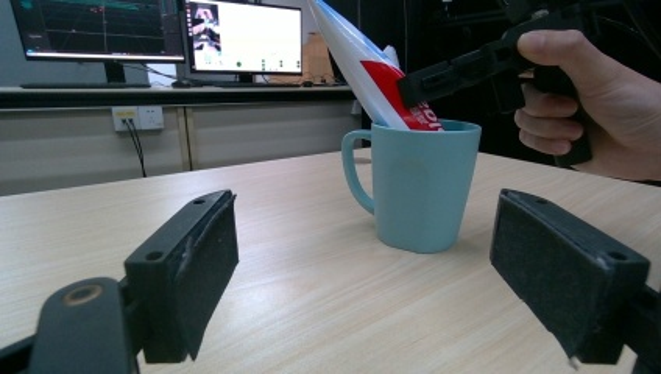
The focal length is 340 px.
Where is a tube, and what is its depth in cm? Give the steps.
Location: (370, 72)
Endpoints: (349, 85), (386, 56)
Apparent size = √((386 − 349)² + (85 − 56)²) = 47 px
True size ≈ 3.6 cm
Distance from the camera = focal length × true size ÷ apparent size = 340 × 3.6 ÷ 47 = 26.0 cm
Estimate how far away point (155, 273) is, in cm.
6.2
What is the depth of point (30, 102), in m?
0.957
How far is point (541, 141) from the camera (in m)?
0.260
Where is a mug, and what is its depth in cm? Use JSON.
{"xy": [423, 159], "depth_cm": 25.0}
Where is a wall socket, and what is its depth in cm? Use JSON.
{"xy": [141, 117], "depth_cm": 127.2}
